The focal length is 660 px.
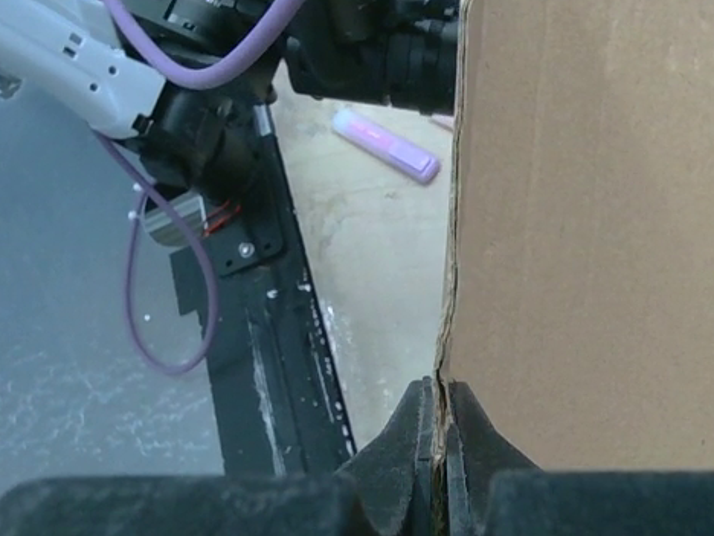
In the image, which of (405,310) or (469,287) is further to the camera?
(405,310)

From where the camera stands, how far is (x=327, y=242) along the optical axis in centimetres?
60.7

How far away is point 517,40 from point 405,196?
1.341 feet

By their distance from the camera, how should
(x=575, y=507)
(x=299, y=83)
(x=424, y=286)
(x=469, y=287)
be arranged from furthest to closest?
(x=424, y=286), (x=299, y=83), (x=469, y=287), (x=575, y=507)

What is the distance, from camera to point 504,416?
16.1cm

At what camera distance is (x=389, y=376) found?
548 mm

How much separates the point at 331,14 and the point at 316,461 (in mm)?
374

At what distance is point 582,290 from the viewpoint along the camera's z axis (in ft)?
0.564

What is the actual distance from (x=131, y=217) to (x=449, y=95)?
18.19 inches

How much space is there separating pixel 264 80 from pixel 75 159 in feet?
1.607

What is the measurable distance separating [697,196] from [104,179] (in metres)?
0.660

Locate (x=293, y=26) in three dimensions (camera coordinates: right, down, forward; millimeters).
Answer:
(-27, -108, 300)

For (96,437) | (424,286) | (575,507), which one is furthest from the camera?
(96,437)

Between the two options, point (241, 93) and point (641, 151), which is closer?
point (641, 151)

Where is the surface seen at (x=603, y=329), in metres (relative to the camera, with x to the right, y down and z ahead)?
(0.066, 0.016, 0.171)

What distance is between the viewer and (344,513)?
38 mm

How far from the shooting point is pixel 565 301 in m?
0.171

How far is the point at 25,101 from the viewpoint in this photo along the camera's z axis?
0.825m

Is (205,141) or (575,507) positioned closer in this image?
(575,507)

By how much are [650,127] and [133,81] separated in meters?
0.414

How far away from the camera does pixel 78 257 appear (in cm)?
71.2

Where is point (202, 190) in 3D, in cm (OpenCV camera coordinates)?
(-13.8, -7.1, 62.8)

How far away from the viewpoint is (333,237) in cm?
60.6
